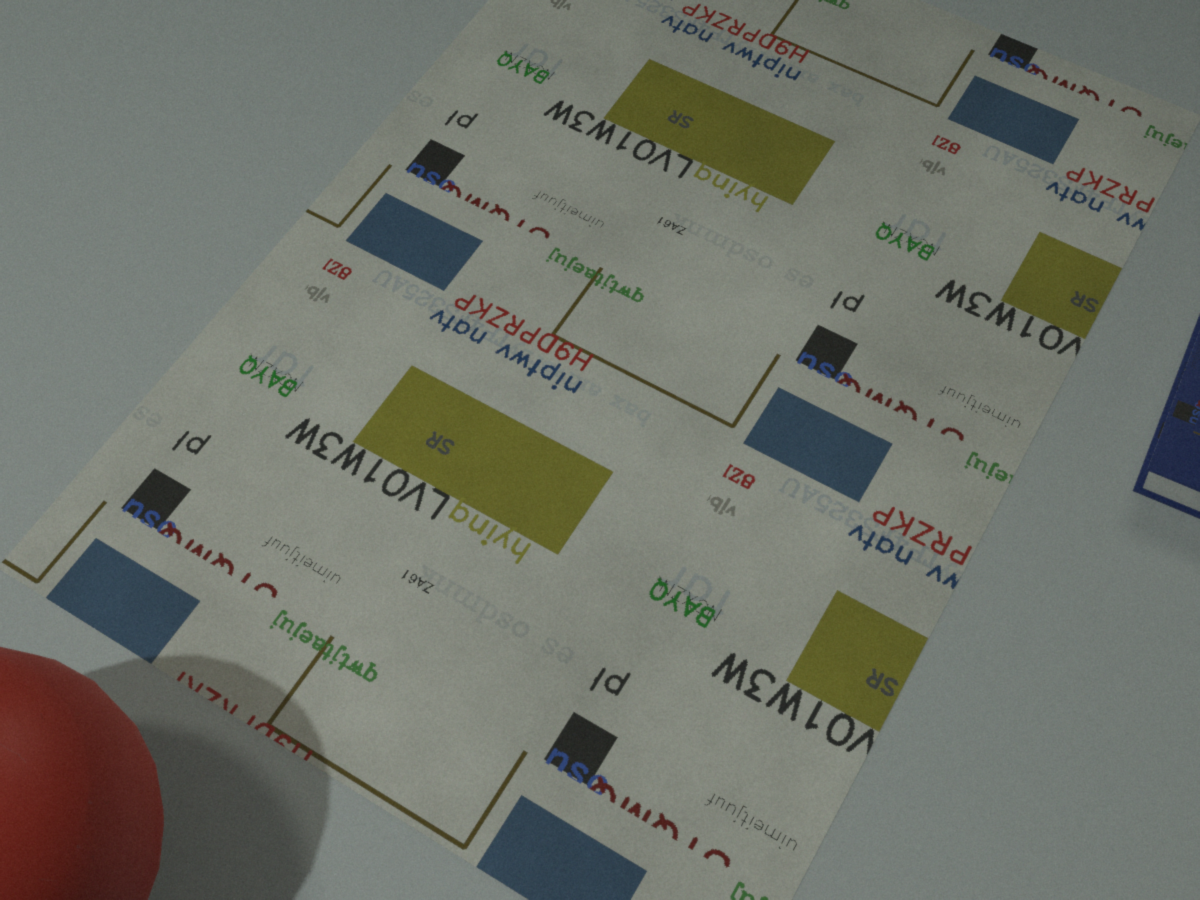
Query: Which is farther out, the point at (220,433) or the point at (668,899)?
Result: the point at (220,433)
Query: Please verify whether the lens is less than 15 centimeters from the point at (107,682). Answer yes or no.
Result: no
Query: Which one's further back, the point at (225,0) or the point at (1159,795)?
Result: the point at (225,0)
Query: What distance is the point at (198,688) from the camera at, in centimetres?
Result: approximately 35.1 centimeters
